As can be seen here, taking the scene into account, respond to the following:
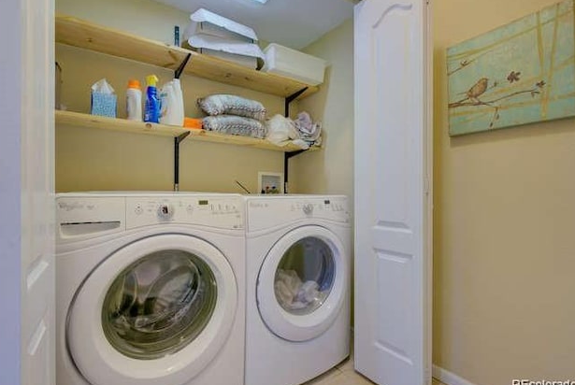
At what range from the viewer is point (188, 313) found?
1.21 meters

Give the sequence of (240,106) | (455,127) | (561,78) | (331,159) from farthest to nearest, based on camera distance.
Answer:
(331,159), (240,106), (455,127), (561,78)

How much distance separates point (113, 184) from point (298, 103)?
4.96 feet

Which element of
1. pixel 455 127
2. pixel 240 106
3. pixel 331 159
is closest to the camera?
pixel 455 127

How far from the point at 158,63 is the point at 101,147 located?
61cm

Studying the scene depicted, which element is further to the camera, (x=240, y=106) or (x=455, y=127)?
(x=240, y=106)

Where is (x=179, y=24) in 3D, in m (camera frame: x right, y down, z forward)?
(-0.71, -1.10, 1.84)

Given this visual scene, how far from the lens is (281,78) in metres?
1.91

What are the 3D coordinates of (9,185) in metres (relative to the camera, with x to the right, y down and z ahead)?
(-0.47, -0.01, 0.47)

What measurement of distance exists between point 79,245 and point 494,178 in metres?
1.65

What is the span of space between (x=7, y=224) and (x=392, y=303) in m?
1.40

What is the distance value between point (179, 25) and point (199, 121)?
71 centimetres

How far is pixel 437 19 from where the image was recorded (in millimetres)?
1475

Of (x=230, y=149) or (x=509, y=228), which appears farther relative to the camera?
(x=230, y=149)

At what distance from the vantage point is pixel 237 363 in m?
1.20

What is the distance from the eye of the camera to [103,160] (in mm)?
1597

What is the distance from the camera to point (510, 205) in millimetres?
1220

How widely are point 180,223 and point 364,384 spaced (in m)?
1.23

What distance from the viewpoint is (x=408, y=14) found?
1292 millimetres

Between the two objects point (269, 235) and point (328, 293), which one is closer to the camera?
point (269, 235)

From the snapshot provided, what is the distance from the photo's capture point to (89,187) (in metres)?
1.56

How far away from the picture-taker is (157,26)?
5.81 feet

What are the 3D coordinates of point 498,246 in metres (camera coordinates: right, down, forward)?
(0.93, 0.24, 1.25)
